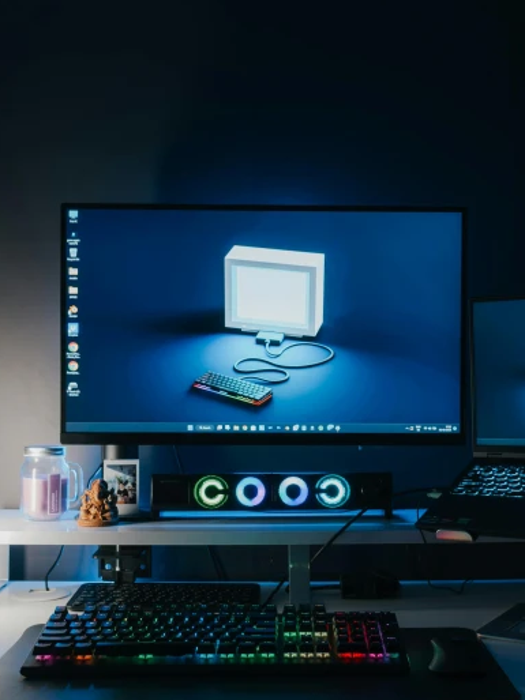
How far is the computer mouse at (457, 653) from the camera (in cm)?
101.9
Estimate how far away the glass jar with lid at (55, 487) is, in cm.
146.7
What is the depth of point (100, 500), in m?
1.424
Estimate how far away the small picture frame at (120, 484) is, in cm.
149.9
